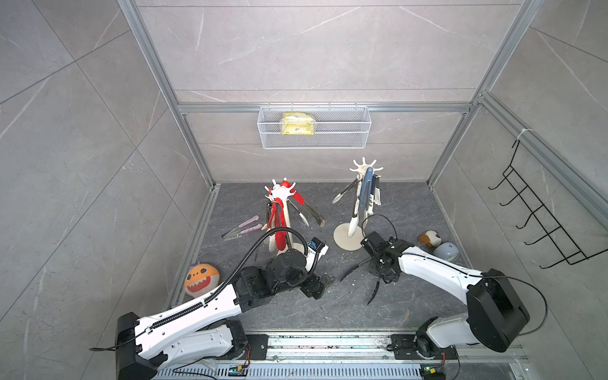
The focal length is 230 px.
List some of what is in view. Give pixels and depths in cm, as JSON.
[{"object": "red handled steel tongs", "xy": [301, 201], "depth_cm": 75.0}]
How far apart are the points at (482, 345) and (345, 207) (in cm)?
73.8
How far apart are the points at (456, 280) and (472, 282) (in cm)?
2.8
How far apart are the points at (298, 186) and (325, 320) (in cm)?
65.5
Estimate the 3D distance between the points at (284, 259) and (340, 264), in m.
0.486
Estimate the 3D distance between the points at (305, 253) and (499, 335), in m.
0.413
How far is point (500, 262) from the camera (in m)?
0.847
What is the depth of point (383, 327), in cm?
79.6
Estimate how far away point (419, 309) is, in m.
0.833
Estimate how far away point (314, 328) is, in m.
0.798
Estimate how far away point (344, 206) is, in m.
1.132
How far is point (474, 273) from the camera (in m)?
0.481
